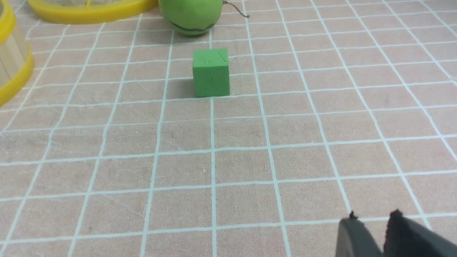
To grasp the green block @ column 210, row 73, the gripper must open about 3.5 cm.
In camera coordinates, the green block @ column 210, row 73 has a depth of 36.8 cm.
